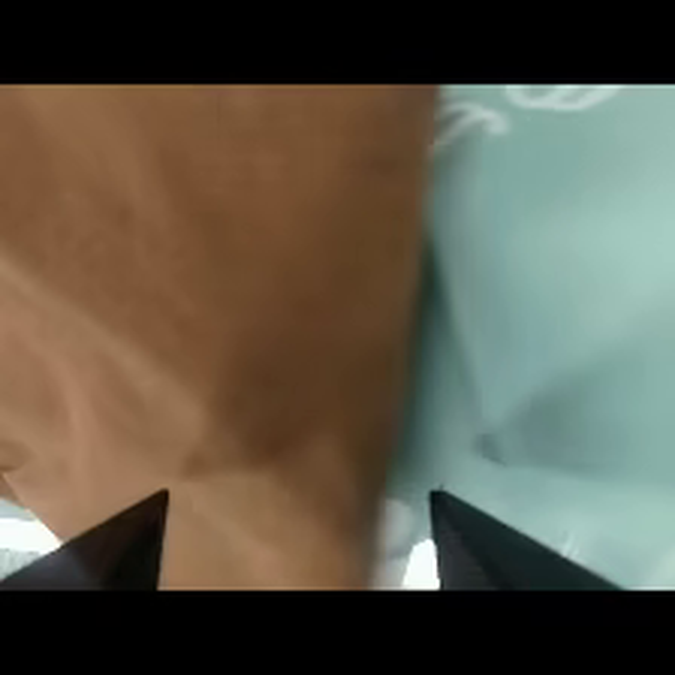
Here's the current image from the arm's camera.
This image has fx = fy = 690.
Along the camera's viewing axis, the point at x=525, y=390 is 16 cm out.
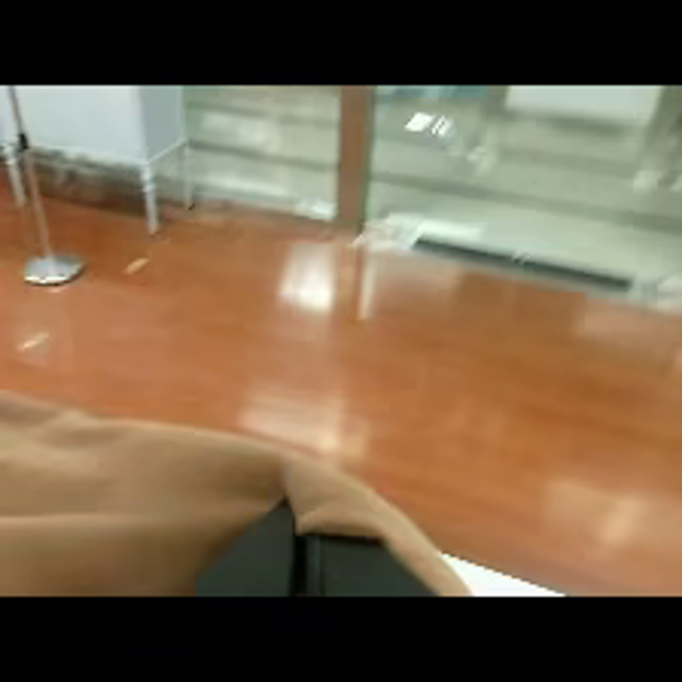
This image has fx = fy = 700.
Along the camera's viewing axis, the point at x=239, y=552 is 15 cm out.
